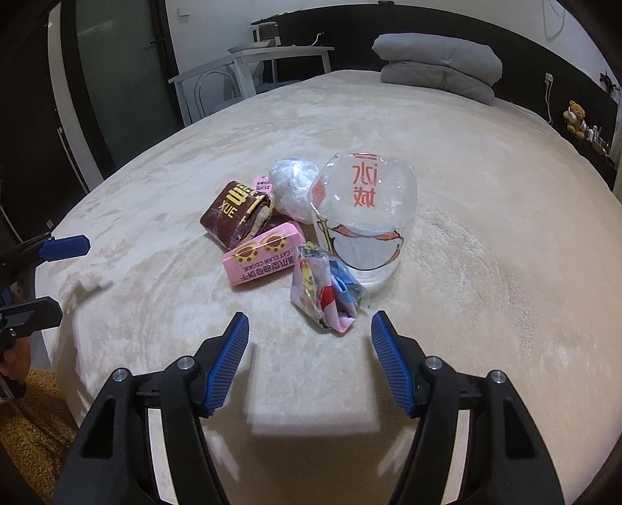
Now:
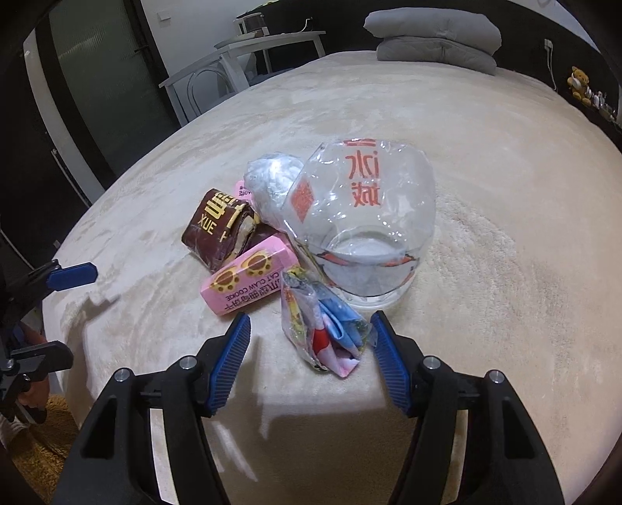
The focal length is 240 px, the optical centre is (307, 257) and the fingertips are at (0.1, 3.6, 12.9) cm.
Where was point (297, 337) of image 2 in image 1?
[308, 295]
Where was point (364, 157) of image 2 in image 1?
[366, 168]
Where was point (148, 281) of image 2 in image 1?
[163, 255]
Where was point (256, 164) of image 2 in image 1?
[281, 163]
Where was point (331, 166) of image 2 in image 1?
[341, 171]
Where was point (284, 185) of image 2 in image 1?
[303, 182]
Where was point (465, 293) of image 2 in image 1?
[439, 280]
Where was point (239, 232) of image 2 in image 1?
[256, 218]
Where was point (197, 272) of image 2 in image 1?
[212, 250]
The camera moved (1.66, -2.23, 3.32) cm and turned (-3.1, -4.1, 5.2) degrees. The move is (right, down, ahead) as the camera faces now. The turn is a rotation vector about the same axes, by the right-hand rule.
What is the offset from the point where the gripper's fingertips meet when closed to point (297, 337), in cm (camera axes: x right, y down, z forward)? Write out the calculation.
Match in image 1: (308, 295)
Lens distortion: small
With the camera's turn undone = (308, 295) rotated by (3.1, 4.1, -5.2) degrees = (328, 281)
Disparity in y = 281 - 337 = -56 px
Pixels from centre = 281 - 257 = 24 px
Depth = (focal length * move down - pixels from centre * move ahead) / disparity = (240 * (-2.23) - 24 * 3.32) / (-56) = (-535.2 - 79.68) / (-56) = -614.88 / (-56) = 11.0 cm
Right of the camera = (x - centre x) * depth / focal length = (297 - 307) * 11.0 / 240 = -0.5 cm
Down from the camera = (y - centre y) * depth / focal length = (337 - 257) * 11.0 / 240 = 3.7 cm
From the fingertips = (right, down, depth) - fingertips = (-0.5, 3.7, 11.0) - (0.1, 3.6, 12.9) = (-0.6, 0.1, -1.9) cm
Between the fingers? yes
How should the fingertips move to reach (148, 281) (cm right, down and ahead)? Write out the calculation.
Match in image 1: (163, 255)
Lens distortion: too large to triangulate
Depth ≈ 18.2 cm
Right of the camera ≈ -14.5 cm
Down from the camera ≈ 2.1 cm
From the fingertips = (right, down, depth) - fingertips = (-14.5, 2.1, 18.2) - (0.1, 3.6, 12.9) = (-14.6, -1.5, 5.3) cm
Between the fingers? no
